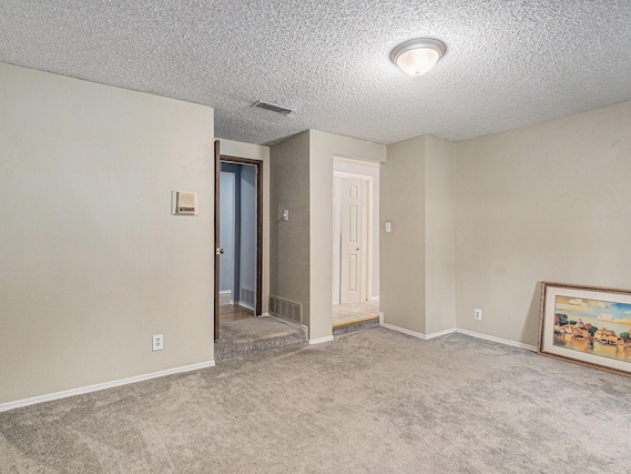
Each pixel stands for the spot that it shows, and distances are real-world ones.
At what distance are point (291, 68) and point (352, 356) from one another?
2715 millimetres

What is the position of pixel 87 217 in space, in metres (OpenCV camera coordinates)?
(-1.78, -0.15, 2.71)

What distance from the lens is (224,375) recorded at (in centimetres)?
307

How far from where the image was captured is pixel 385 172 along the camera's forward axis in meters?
4.79

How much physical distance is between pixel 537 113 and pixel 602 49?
1.24 metres

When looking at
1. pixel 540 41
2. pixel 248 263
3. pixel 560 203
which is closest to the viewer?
pixel 540 41

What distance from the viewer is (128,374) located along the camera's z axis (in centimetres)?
288

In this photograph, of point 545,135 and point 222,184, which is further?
point 222,184

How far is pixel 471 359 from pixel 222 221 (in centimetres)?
447

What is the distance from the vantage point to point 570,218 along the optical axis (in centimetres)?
354

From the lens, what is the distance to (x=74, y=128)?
8.76 ft

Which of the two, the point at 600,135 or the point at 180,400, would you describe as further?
the point at 600,135

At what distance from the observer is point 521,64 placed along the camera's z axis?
2.47m

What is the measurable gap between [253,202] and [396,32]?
336 centimetres

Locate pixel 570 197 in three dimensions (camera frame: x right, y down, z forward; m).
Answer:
(2.55, -0.40, 3.54)

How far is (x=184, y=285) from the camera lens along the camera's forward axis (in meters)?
3.17

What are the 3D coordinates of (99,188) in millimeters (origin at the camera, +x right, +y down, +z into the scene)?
(-1714, -386, 2760)

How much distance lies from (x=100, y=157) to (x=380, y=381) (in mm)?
2940

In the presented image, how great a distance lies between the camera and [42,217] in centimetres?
255

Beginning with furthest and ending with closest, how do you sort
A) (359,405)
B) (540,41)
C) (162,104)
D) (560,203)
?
(560,203) > (162,104) > (359,405) > (540,41)

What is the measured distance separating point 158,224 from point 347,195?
3519 mm

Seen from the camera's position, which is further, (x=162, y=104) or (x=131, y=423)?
(x=162, y=104)

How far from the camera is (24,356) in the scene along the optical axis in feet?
8.16
